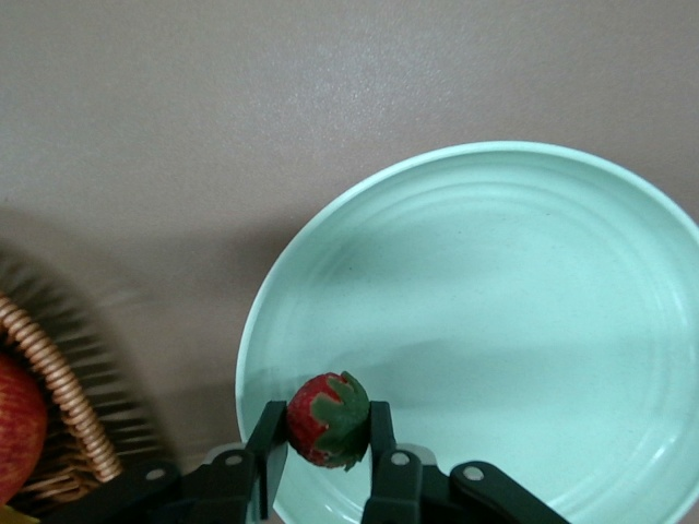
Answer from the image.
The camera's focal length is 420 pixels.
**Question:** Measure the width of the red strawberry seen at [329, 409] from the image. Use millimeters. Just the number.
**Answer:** 28

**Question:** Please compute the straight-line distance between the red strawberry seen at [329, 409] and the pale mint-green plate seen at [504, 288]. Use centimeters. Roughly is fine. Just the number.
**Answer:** 9

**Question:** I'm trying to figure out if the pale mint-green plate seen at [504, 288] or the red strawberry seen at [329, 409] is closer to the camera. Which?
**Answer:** red strawberry

